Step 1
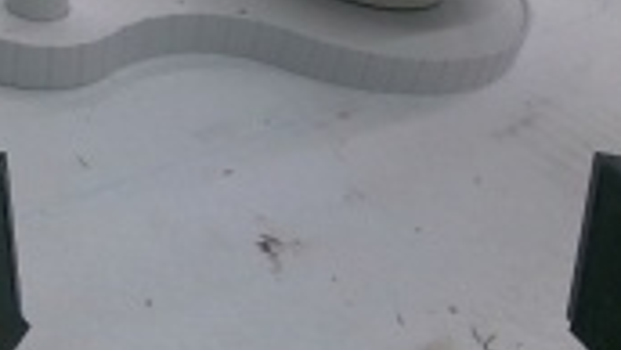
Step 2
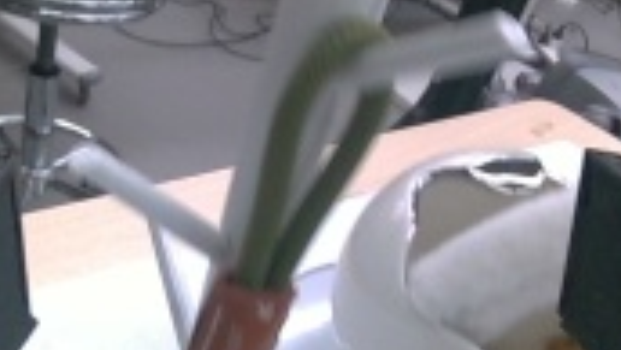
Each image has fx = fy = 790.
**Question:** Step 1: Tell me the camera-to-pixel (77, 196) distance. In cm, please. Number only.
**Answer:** 20.6

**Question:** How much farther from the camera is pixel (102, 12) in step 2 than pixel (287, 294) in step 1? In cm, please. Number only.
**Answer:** 80.3

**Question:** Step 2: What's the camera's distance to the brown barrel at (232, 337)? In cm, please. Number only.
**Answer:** 16.3

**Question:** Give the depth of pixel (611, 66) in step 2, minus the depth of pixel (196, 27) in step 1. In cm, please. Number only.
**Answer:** 186.9

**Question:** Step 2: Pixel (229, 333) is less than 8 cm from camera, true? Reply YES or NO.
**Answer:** NO

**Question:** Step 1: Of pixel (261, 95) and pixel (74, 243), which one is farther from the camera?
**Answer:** pixel (261, 95)

